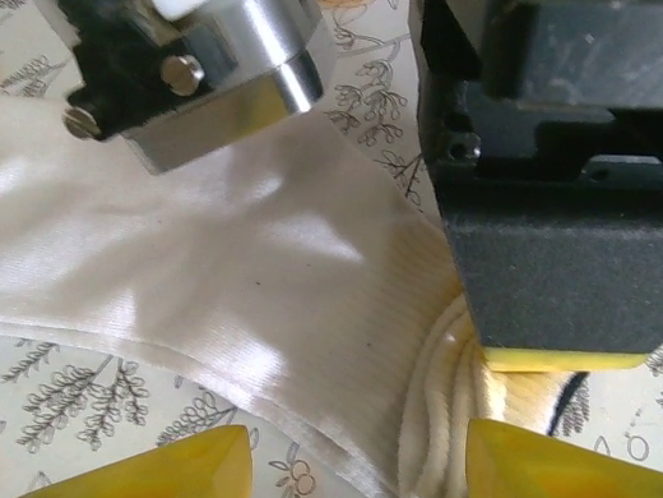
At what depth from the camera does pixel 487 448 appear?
7.6 cm

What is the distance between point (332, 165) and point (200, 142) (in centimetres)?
8.1

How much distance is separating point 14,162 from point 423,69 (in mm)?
151

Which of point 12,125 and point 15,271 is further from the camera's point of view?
point 12,125

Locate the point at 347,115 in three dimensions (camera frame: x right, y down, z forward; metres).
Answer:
(0.006, -0.048, 0.181)

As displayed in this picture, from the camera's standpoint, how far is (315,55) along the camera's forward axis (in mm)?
92

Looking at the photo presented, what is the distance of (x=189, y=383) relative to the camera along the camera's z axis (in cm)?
14.3

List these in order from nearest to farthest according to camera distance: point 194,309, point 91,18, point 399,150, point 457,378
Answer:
point 91,18 → point 457,378 → point 194,309 → point 399,150

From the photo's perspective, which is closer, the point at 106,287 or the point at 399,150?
the point at 106,287

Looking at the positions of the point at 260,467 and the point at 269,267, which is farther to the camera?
the point at 269,267

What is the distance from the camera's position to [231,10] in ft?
0.252

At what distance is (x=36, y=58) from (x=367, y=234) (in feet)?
0.474

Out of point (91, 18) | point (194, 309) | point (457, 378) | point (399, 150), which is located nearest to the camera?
point (91, 18)

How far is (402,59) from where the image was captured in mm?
192

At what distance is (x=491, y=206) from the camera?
8.6 centimetres

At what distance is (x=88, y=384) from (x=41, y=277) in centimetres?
3.9

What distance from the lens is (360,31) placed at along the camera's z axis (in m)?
0.197

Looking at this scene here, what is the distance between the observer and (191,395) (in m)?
0.141

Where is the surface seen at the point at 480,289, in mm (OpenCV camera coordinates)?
(28, 8, 94)

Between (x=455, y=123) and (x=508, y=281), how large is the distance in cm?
3.1

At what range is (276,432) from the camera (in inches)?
5.40

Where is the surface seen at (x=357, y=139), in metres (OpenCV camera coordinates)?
(0.009, -0.038, 0.177)

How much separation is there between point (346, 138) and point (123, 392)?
0.108 meters
